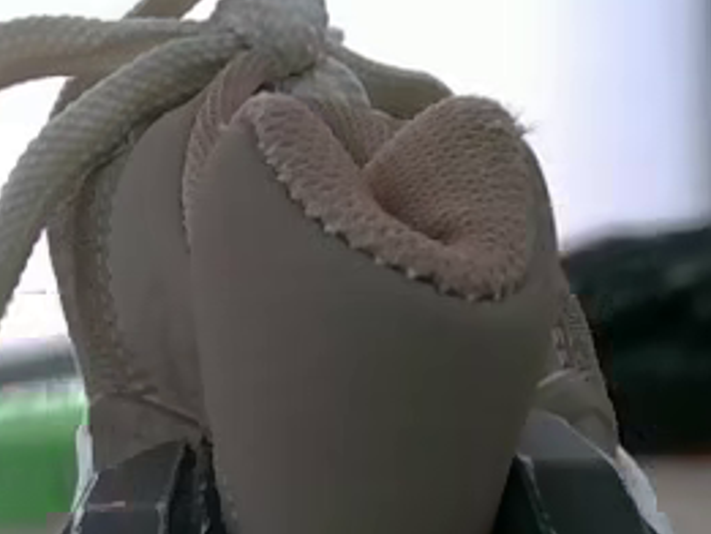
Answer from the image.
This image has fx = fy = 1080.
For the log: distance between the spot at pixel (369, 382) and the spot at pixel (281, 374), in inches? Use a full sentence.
Measured in 3D, the distance from the spot at pixel (369, 382) to the spot at pixel (281, 374) is 0.2 in.
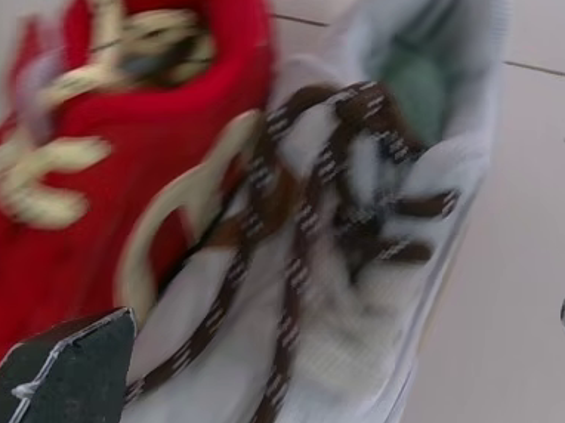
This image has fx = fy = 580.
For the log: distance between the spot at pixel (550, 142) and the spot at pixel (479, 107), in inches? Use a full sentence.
Measured in 3D, the distance from the spot at pixel (550, 142) to the spot at pixel (479, 107) is 1.6 in.
